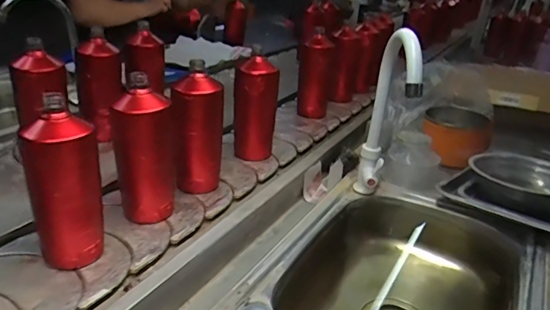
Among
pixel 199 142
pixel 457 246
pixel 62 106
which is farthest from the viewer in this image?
pixel 457 246

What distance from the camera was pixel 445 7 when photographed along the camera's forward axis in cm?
215.6

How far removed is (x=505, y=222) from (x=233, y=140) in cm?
50.6

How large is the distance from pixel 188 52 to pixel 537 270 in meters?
1.304

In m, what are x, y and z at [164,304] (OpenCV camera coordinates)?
(-0.136, 0.185, 0.573)

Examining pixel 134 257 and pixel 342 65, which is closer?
pixel 134 257

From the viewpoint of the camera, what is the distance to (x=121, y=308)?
1.676ft

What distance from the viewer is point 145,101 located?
2.057ft

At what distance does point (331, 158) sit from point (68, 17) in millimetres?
694

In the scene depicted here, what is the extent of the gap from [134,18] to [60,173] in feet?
3.974

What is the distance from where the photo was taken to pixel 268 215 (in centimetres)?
78.3

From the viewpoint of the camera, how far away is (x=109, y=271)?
1.909 ft

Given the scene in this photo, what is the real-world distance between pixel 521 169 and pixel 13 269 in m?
0.869

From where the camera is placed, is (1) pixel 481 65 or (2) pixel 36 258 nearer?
(2) pixel 36 258

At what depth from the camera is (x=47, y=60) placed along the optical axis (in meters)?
0.770

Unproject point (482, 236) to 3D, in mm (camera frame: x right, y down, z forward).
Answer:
(352, 139, 787)

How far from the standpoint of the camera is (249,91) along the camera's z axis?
32.93 inches

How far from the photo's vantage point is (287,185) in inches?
32.57

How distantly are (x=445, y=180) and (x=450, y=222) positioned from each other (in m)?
0.089

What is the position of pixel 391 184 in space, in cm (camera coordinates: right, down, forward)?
(22.2, 5.6, 88.7)

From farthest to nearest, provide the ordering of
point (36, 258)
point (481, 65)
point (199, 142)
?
point (481, 65) > point (199, 142) > point (36, 258)

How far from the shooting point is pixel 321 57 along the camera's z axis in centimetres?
108.5

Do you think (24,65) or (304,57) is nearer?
(24,65)
